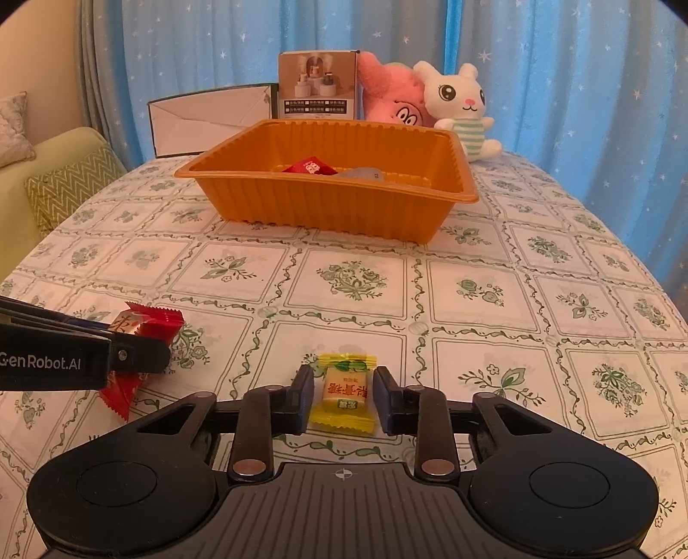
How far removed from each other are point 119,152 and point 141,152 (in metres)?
0.126

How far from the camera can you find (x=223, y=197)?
0.938ft

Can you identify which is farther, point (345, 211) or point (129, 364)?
point (345, 211)

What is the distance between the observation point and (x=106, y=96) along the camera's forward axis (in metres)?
0.901

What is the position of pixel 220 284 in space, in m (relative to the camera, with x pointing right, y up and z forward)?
(-0.096, 0.010, 0.238)

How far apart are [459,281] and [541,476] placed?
20.7cm

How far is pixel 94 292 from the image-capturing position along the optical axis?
22.7 cm

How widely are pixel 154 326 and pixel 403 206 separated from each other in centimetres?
19.9

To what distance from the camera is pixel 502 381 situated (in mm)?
170

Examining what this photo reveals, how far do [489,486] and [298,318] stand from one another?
0.570 feet

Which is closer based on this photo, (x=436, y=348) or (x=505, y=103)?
(x=436, y=348)

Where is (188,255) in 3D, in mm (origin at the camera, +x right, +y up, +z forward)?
(-142, 38, 270)

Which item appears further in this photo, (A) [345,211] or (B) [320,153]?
(B) [320,153]

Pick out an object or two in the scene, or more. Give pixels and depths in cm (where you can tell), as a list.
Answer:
- pink plush (391, 99): 47.1 cm
- green sofa cushion (65, 189)
- orange tray (323, 202): 26.5 cm
- printed box (317, 86): 46.0 cm
- red candy (155, 320): 15.6 cm
- white rabbit plush (462, 108): 42.9 cm

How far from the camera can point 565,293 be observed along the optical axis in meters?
0.232

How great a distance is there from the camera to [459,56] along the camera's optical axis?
1.714 feet

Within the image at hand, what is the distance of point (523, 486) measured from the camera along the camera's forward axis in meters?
0.046

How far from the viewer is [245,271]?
0.251m
